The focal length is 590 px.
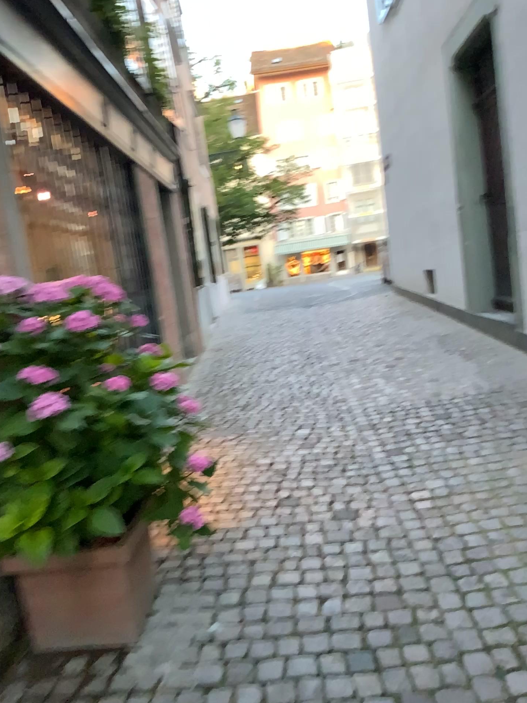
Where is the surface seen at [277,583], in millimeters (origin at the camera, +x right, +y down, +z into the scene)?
(55, 929, 2388)

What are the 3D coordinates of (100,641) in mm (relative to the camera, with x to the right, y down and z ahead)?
(-562, 997, 2052)

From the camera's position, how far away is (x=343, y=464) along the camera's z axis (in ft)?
11.6

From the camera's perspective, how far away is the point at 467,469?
3160mm

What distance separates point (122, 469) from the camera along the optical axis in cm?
198

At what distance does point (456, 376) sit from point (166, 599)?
333cm

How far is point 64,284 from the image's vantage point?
87.8 inches

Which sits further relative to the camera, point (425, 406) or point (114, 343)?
point (425, 406)

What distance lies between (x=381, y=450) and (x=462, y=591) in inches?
58.9

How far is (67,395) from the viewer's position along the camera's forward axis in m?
1.86

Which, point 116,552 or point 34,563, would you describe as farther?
point 116,552

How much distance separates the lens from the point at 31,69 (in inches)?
118

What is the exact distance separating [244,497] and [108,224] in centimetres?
234

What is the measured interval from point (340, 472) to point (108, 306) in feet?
5.66

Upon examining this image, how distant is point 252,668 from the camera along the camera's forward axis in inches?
76.1

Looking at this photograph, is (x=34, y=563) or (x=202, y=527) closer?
(x=34, y=563)

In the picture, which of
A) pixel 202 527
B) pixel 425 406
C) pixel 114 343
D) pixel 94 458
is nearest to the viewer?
pixel 94 458

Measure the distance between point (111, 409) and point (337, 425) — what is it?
2500 millimetres

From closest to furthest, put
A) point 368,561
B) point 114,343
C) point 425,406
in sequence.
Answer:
point 114,343 → point 368,561 → point 425,406

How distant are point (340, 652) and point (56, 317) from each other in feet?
4.75

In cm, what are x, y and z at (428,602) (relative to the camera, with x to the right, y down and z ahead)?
(60, 91, 216)

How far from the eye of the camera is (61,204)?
3.37 meters

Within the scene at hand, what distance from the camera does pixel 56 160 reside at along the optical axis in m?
3.38
